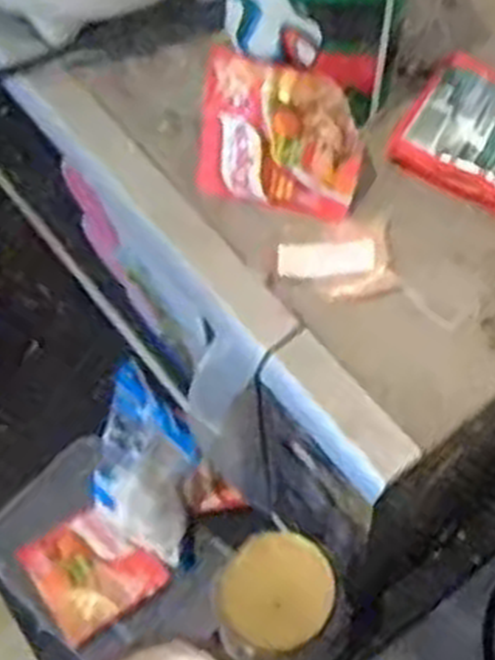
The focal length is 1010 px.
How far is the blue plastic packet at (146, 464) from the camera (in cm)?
68.3
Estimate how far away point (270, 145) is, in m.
0.515
